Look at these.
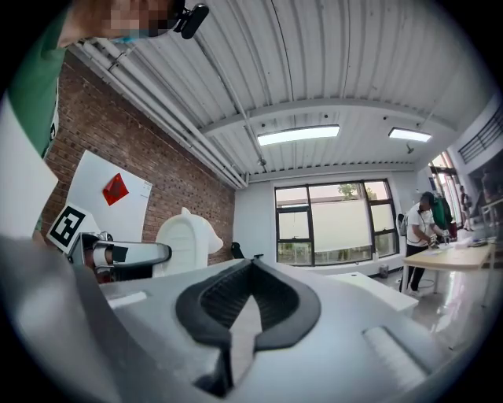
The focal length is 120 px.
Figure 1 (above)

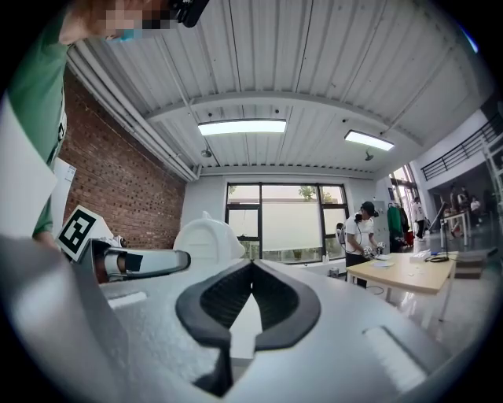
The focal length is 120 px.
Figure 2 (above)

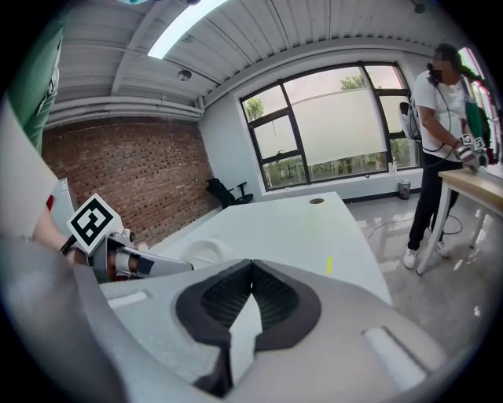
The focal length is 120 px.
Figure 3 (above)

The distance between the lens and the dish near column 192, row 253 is 0.18 metres.
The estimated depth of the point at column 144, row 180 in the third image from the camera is 1.44 metres.
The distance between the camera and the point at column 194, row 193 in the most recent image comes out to 2.23 metres.
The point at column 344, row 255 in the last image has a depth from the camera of 0.18 metres.
